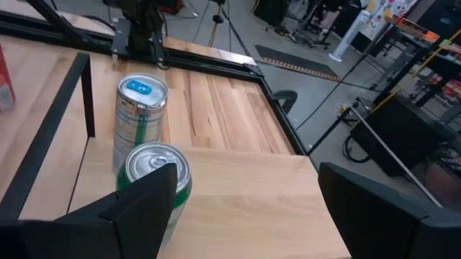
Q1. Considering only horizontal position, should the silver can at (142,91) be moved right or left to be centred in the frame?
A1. right

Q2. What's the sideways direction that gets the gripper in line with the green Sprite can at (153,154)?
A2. left

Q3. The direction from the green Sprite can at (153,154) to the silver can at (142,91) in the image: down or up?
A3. up

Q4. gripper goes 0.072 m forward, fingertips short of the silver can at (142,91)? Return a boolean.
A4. true

